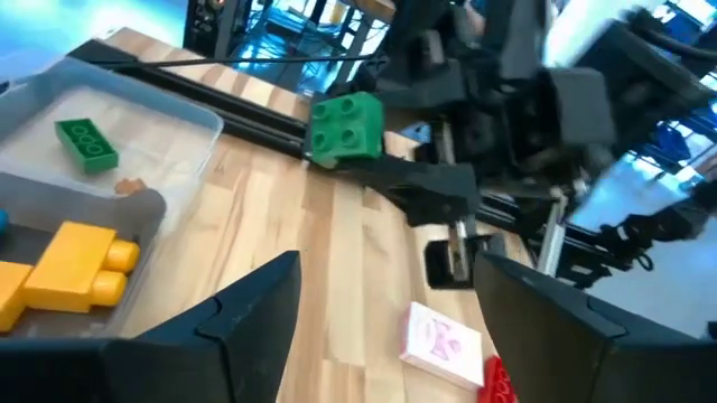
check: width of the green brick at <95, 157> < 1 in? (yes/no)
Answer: No
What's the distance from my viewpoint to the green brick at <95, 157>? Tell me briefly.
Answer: Along the camera's viewing axis, the green brick at <95, 157> is 36.9 cm out.
